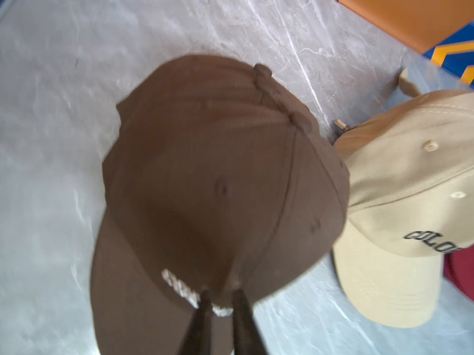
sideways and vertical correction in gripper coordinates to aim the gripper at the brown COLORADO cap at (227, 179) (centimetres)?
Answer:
In the gripper's frame, pointing the fingers straight at the brown COLORADO cap at (227, 179) calls for a shift of 0.2 cm right and 4.1 cm up.
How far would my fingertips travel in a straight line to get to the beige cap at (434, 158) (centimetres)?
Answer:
The beige cap at (434, 158) is 21.5 cm away.
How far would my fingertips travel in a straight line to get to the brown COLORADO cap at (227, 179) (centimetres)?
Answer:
The brown COLORADO cap at (227, 179) is 5.3 cm away.
